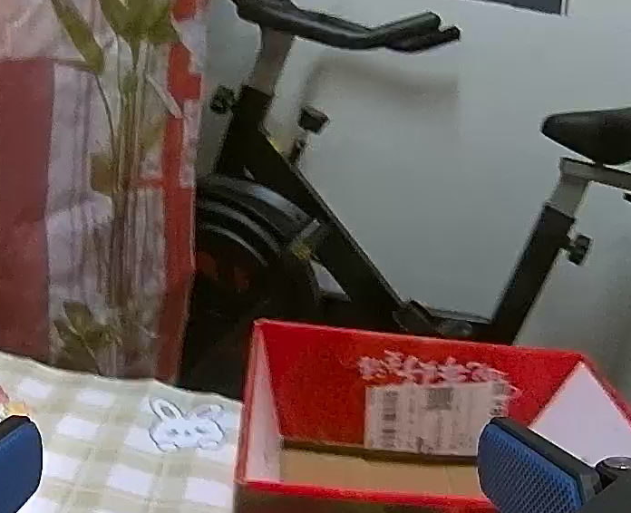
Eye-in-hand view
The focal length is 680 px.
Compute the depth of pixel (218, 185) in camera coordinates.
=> 1287 millimetres or so.
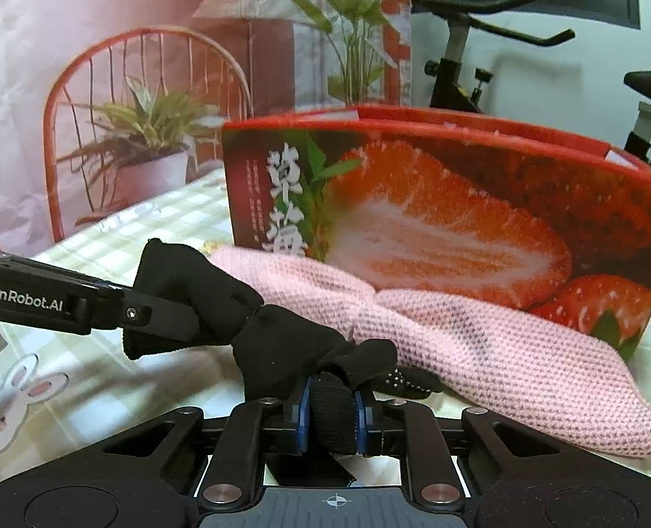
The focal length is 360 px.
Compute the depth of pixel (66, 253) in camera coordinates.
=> 393 millimetres or so.
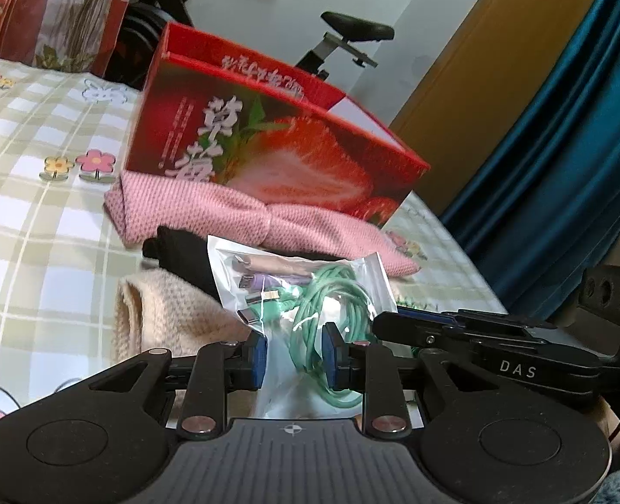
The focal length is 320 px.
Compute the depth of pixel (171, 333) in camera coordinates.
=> 155 millimetres or so.
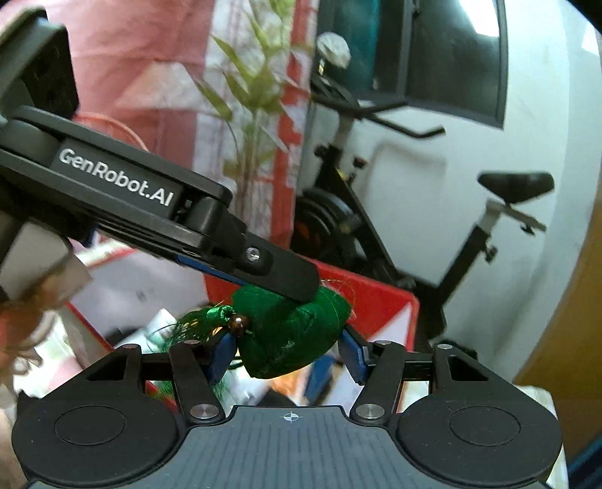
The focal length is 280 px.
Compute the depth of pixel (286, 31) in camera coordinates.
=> 676 millimetres or so.
